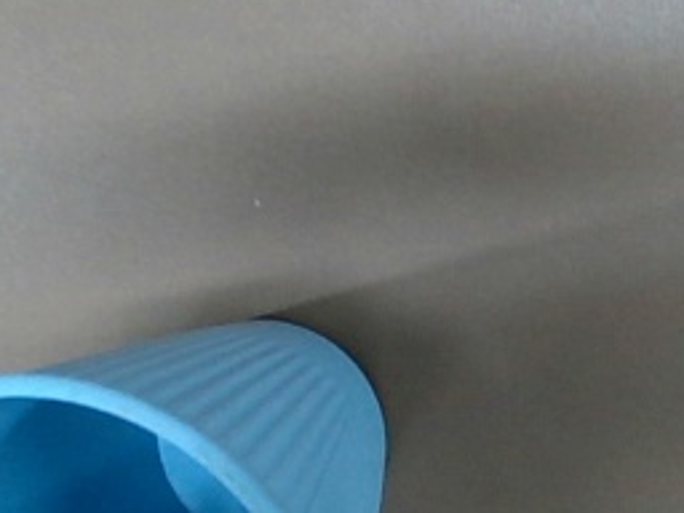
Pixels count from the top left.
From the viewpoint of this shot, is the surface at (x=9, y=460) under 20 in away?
yes
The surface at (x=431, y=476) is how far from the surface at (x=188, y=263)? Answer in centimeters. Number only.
7.7
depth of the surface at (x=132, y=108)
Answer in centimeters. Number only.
24.9
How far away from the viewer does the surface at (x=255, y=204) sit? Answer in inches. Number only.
9.6
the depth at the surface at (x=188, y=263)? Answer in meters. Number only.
0.252
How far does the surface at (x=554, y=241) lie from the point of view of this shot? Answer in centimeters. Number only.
22.8
